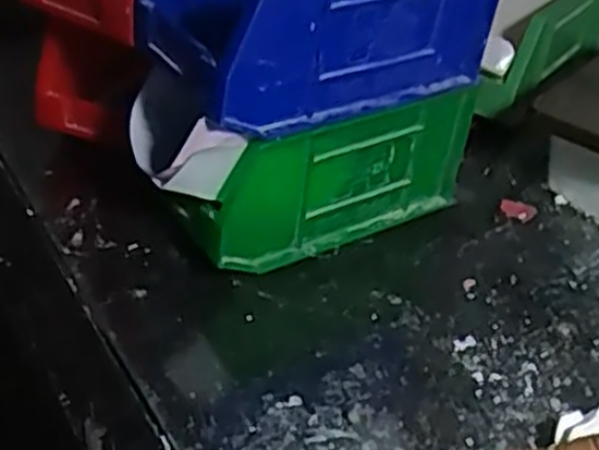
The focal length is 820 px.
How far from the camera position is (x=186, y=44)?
1.258 ft

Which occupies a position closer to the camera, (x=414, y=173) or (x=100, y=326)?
(x=100, y=326)

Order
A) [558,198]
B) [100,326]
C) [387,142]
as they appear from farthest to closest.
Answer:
[558,198]
[387,142]
[100,326]

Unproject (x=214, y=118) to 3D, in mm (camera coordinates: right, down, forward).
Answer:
(-39, -49, 371)

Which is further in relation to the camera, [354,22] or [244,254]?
[244,254]

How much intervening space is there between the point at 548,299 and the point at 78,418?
0.252m

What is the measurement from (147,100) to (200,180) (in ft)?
0.217

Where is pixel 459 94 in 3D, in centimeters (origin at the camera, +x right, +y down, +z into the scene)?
(8.7, -7.2, 46.3)

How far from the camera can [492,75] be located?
560 mm

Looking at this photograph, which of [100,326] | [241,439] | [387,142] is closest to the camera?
[241,439]

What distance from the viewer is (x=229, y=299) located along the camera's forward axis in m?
0.432

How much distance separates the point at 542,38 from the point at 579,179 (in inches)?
4.16

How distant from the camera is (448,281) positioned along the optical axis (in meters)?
0.462

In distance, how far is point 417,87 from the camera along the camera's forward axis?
44.1 cm

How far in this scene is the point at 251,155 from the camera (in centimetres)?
40.2

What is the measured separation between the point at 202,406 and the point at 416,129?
19.3cm

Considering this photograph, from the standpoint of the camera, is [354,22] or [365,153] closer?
[354,22]

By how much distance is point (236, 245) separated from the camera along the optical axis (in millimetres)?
431

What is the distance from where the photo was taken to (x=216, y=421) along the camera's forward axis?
370 millimetres

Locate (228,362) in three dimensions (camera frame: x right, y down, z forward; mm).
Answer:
(-35, 66, 399)

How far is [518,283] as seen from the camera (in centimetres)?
46.6

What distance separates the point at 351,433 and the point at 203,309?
0.323 ft

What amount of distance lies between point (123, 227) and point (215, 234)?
3.02 inches
